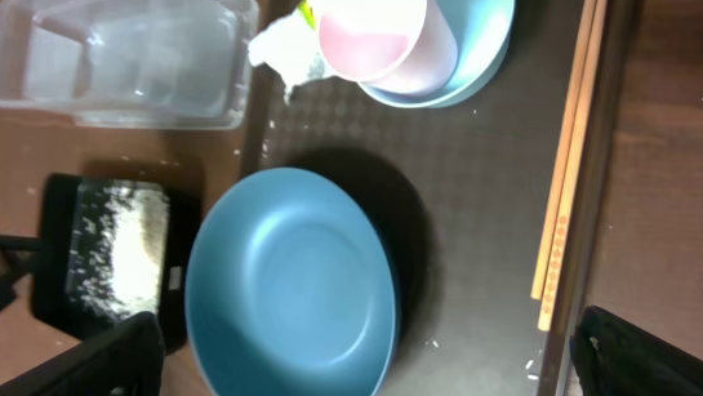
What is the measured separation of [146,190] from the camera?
490 millimetres

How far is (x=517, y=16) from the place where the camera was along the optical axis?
285 mm

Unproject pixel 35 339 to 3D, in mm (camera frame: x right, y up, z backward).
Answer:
(-458, -206, -614)

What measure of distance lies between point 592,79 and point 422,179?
0.129 metres

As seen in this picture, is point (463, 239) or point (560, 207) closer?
point (560, 207)

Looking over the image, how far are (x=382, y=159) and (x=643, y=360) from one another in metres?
0.269

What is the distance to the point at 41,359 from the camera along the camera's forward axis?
60.1cm

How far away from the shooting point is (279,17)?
0.400 metres

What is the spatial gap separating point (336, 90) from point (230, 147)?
135 mm

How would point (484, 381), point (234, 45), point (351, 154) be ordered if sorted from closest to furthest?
point (484, 381) < point (351, 154) < point (234, 45)

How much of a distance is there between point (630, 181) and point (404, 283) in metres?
0.163

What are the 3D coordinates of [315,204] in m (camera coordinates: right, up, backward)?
(-0.030, -0.005, -0.349)

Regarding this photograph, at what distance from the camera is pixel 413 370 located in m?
0.307

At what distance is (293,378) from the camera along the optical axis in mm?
354

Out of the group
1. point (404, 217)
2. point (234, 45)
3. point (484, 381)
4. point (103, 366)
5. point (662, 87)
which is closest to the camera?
point (103, 366)

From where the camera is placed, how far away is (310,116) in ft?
1.228

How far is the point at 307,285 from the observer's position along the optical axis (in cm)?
36.1

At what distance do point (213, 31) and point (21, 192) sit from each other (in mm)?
490

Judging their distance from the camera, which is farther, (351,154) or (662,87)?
(351,154)

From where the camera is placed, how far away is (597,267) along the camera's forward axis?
0.251 metres

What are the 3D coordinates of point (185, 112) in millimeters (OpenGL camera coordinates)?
(-168, 86, -426)

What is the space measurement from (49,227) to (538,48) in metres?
0.606

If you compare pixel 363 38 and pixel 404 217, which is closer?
pixel 363 38
